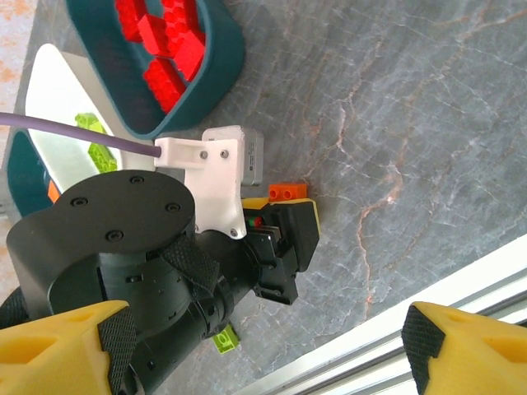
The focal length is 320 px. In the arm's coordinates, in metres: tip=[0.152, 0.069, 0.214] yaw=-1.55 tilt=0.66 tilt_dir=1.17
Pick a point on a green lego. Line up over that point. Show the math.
Green lego: at (226, 341)
Where the gripper would land: (417, 196)
Gap right in the image: about -0.198 m
Gap up in the image: about -0.203 m
Image right, in the arm's axes = (cos(yaw), sin(yaw)) = (cos(-1.55), sin(-1.55)) = (0.021, -1.000)
Image up, in the arm's axes = (-sin(yaw), cos(yaw)) = (1.000, 0.021)
Move = gap right * image right + gap up * image up = -0.198 * (0.021, -1.000) + (-0.203) * (1.000, 0.021) = (-0.207, 0.194) m
New position = tip + move = (0.152, 0.069) + (-0.207, 0.194) = (-0.055, 0.263) m
Length of the move = sqrt((-0.207)^2 + 0.194^2) = 0.284 m
Lined up before the move (within 0.02 m)? 0.284 >= 0.02, so no
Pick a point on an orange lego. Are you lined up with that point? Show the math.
Orange lego: at (281, 192)
Where the gripper would land: (417, 196)
Gap right in the image: about -0.112 m
Gap up in the image: about -0.005 m
Image right, in the arm's axes = (cos(yaw), sin(yaw)) = (cos(-1.55), sin(-1.55)) = (0.021, -1.000)
Image up, in the arm's axes = (-sin(yaw), cos(yaw)) = (1.000, 0.021)
Move = gap right * image right + gap up * image up = -0.112 * (0.021, -1.000) + (-0.005) * (1.000, 0.021) = (-0.007, 0.112) m
New position = tip + move = (0.152, 0.069) + (-0.007, 0.112) = (0.145, 0.181) m
Length of the move = sqrt((-0.007)^2 + 0.112^2) = 0.112 m
Lined up (within 0.02 m)? 0.112 >= 0.02, so no
